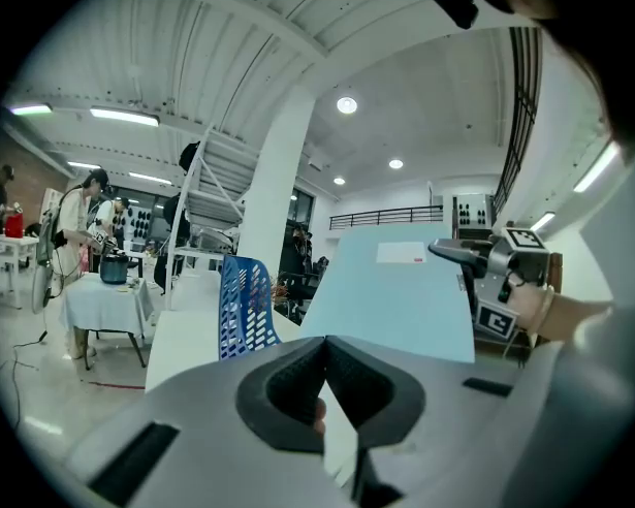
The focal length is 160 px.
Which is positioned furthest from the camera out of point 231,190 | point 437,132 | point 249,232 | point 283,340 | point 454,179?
point 454,179

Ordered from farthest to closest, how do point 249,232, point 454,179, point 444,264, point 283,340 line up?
point 454,179, point 249,232, point 283,340, point 444,264

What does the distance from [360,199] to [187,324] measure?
8.08 metres

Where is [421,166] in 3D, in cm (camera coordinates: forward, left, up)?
(538.6, -440.2, 376.6)

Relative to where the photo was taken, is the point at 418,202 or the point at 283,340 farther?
the point at 418,202

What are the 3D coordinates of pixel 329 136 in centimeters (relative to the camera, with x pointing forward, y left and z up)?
(515.8, -44.3, 449.3)

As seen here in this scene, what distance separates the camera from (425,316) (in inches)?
6.56

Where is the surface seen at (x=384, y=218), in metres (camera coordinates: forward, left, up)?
(6.479, -2.961, 1.596)

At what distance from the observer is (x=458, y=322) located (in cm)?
14.0

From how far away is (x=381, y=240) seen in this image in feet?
0.99

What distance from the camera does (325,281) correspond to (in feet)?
0.94

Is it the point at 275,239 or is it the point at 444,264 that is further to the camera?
the point at 275,239

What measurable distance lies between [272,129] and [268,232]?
0.88 m

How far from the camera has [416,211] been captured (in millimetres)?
5603

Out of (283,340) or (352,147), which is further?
(352,147)

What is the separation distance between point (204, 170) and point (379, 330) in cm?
202.5

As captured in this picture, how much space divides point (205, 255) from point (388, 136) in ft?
21.15

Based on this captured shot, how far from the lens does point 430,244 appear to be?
0.24 m

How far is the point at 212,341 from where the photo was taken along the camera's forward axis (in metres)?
0.45

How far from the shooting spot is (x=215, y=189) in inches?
73.63

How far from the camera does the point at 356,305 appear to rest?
0.733 ft

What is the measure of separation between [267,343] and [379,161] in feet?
24.43

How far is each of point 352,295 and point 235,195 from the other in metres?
2.38
